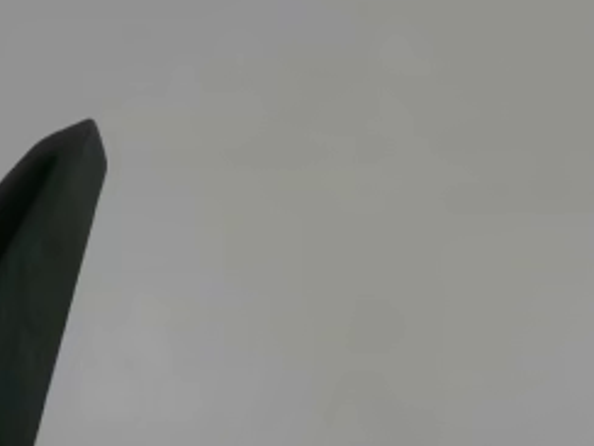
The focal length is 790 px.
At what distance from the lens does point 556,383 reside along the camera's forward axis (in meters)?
0.257

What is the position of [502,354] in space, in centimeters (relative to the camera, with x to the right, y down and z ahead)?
(7.0, 4.4, 26.5)

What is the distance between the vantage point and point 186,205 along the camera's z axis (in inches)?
12.64

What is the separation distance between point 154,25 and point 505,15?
7.30 inches

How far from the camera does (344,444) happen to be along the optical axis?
0.247m

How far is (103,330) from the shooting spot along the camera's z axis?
11.10 inches

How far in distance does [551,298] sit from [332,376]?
0.085 metres

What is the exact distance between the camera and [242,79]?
0.379 metres

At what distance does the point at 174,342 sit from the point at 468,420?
10.3 centimetres

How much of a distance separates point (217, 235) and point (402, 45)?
15.2cm

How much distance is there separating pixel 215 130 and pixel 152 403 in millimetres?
136

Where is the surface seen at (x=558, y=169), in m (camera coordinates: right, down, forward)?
(0.111, -0.023, 0.325)

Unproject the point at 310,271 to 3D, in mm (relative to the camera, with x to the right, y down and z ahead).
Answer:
(5, 18, 294)

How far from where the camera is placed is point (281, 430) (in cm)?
25.2

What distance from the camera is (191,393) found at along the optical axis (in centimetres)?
26.3

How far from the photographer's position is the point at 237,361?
27.0cm

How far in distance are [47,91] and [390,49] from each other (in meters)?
0.168

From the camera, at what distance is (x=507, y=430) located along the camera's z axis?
24.7cm
